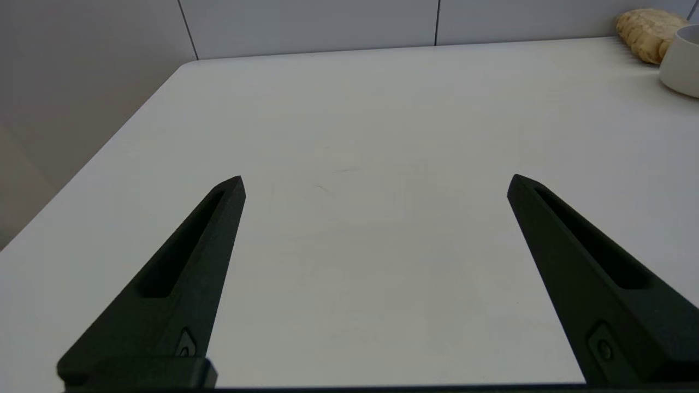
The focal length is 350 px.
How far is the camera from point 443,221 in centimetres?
27.8

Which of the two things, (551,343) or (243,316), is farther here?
(243,316)

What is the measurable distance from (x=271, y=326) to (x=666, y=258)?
26.8 centimetres

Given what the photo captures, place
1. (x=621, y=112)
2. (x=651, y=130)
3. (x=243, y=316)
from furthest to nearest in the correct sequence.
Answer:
(x=621, y=112) → (x=651, y=130) → (x=243, y=316)

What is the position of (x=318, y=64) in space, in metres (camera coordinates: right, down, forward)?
(-0.058, -0.216, 0.555)

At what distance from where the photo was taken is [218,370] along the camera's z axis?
0.197 meters

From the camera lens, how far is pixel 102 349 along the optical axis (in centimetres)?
6.2

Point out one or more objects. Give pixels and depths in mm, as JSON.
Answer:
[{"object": "bowl", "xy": [680, 59], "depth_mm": 399}]

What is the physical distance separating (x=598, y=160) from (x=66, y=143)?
898 millimetres

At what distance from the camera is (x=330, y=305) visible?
22.6 cm

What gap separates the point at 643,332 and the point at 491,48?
23.50 inches

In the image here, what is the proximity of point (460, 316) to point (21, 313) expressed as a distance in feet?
0.947

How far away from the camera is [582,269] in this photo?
84 mm

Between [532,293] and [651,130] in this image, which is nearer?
[532,293]

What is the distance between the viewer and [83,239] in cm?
28.4

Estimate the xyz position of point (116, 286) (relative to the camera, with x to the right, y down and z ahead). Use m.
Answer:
(-0.169, 0.061, 0.247)

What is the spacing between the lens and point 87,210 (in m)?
0.312

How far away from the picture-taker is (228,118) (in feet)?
1.421
